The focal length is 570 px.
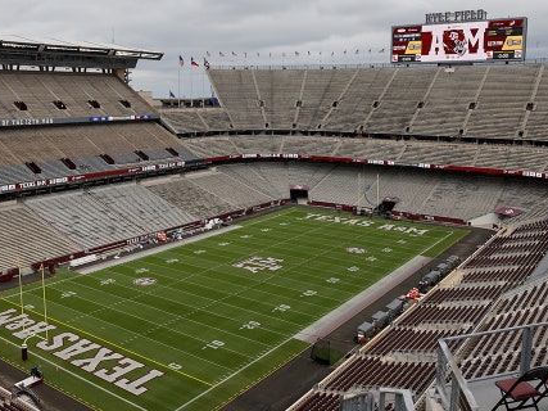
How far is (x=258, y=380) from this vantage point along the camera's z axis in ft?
79.8

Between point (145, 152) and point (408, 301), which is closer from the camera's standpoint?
point (408, 301)

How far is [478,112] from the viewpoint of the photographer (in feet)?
212

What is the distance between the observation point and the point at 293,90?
77459mm

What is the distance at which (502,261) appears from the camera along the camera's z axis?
34.8 m

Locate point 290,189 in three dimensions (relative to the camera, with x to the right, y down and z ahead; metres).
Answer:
(1.87, -1.85, 65.87)

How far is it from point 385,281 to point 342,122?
36.9 metres

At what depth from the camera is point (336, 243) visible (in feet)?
154

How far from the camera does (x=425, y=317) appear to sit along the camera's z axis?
2740 cm

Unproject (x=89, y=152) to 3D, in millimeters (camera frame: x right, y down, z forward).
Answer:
(-18068, -5212, 54250)

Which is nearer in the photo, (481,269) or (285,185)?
(481,269)

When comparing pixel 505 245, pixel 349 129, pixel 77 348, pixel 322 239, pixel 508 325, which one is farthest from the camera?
pixel 349 129

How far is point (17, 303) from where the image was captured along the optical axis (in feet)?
107

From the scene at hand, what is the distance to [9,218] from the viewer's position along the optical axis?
141 feet

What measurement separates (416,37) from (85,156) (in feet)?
129

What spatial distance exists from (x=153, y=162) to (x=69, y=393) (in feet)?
123

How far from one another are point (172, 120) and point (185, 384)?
48853 millimetres

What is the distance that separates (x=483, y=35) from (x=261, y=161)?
28304 millimetres

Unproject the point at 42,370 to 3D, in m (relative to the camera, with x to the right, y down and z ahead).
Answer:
(-10.25, 7.33, 24.47)

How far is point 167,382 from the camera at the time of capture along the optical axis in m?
23.9

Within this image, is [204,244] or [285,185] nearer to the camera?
[204,244]

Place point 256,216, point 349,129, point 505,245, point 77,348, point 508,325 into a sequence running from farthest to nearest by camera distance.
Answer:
1. point 349,129
2. point 256,216
3. point 505,245
4. point 77,348
5. point 508,325

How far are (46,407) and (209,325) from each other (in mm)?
10049
